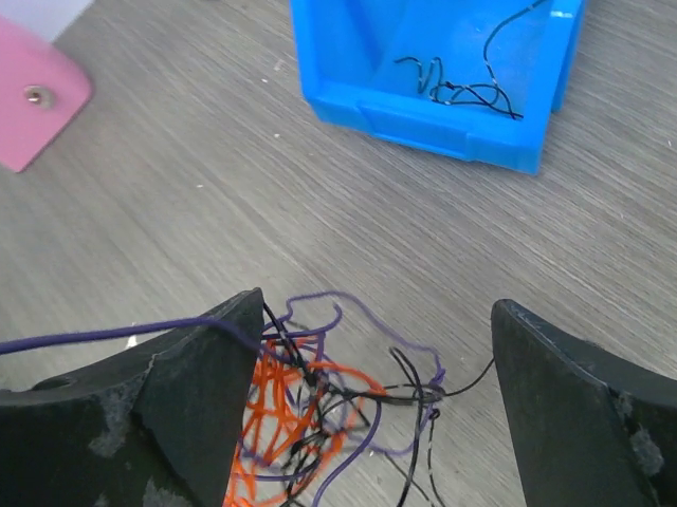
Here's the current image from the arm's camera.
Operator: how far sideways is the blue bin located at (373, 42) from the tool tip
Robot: left 0.5 centimetres
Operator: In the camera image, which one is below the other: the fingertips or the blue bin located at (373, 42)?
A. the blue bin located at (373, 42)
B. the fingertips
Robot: B.
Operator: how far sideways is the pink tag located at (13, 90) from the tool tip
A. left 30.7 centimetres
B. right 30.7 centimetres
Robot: A.
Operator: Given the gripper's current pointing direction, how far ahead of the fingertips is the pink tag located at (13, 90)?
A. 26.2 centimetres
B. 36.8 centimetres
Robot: A.
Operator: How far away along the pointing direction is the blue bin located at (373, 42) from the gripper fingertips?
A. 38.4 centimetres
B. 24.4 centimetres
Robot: B.
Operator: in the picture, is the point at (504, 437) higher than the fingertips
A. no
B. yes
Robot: A.
